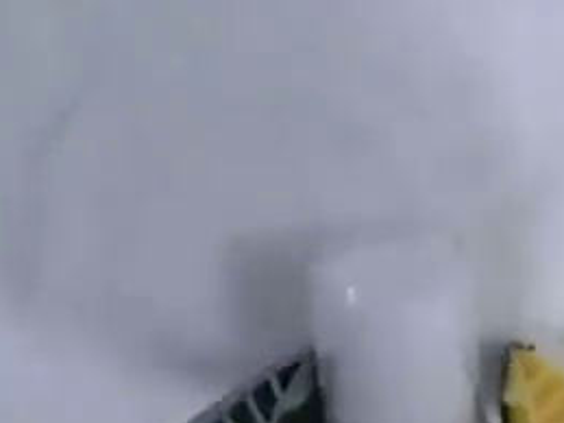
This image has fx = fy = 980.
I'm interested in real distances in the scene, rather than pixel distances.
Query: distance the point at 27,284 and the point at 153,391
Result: 21 millimeters
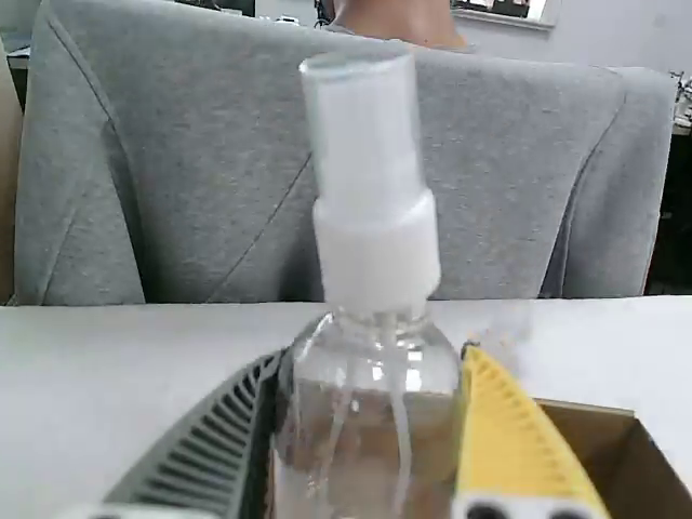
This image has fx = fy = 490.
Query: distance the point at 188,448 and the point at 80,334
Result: 270 millimeters
